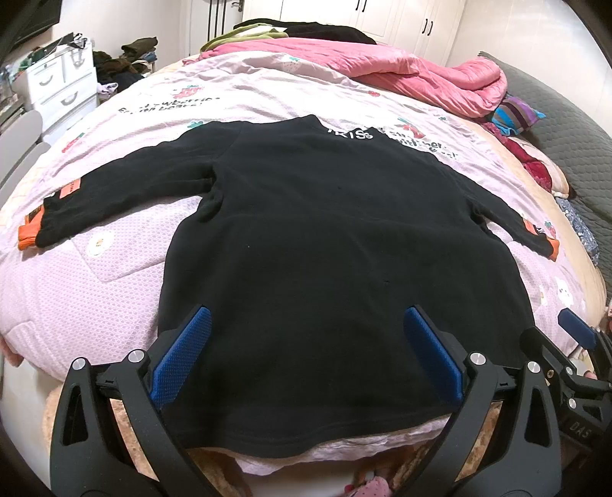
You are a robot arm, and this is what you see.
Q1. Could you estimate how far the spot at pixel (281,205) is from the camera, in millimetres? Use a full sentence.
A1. From the look of it, the spot at pixel (281,205) is 238 mm from the camera.

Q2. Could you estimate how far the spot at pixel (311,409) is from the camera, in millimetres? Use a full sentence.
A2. From the look of it, the spot at pixel (311,409) is 129 mm from the camera.

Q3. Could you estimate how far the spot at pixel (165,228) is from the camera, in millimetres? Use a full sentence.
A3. From the look of it, the spot at pixel (165,228) is 199 mm from the camera.

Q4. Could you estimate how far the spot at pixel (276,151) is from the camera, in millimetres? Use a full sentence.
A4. From the look of it, the spot at pixel (276,151) is 299 mm from the camera.

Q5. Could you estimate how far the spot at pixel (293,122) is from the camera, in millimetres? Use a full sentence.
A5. From the look of it, the spot at pixel (293,122) is 368 mm from the camera.

